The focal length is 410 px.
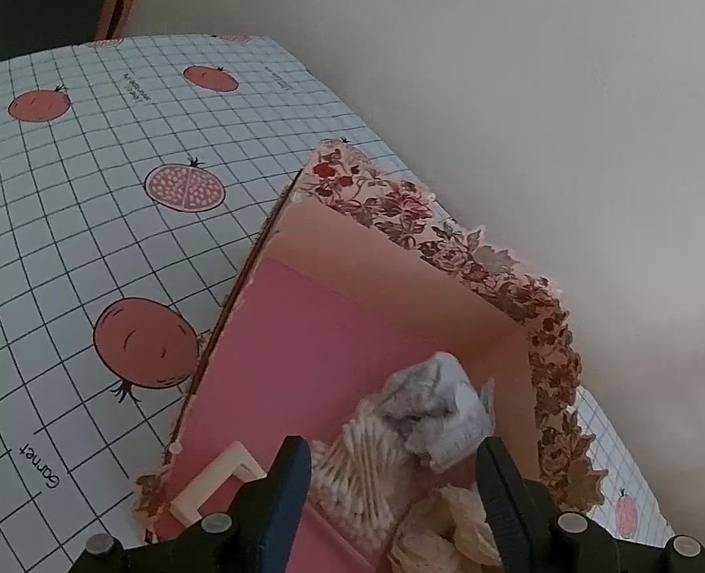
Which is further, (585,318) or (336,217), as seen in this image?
(585,318)

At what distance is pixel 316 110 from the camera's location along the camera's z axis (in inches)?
20.55

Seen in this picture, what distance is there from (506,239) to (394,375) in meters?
0.367

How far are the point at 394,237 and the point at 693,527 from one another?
2.522 feet

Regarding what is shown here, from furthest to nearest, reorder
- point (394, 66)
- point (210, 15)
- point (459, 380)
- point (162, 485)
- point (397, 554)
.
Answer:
point (210, 15) > point (394, 66) > point (459, 380) > point (397, 554) > point (162, 485)

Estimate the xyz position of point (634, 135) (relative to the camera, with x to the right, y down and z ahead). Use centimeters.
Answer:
(34.5, -20.7, 39.7)

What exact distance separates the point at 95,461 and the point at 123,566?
0.533 feet

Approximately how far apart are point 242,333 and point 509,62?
48.5 centimetres

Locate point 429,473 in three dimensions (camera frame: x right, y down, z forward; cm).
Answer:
(5.3, 13.0, 25.9)

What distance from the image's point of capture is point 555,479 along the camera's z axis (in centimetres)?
22.3

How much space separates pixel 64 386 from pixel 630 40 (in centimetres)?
65.6

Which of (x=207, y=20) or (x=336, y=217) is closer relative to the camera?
(x=336, y=217)

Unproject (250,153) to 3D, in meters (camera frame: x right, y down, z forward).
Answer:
(-0.107, -0.140, 0.399)

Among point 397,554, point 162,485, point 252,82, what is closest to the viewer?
point 162,485

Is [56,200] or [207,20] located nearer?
[56,200]

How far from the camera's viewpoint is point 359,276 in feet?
1.059

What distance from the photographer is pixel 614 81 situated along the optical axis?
0.387m

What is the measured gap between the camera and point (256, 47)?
0.564 m

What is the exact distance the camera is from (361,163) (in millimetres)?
255

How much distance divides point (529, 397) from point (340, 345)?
0.504ft

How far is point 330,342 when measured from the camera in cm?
30.7

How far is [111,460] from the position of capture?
18.6cm

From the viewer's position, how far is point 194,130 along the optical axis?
378 millimetres
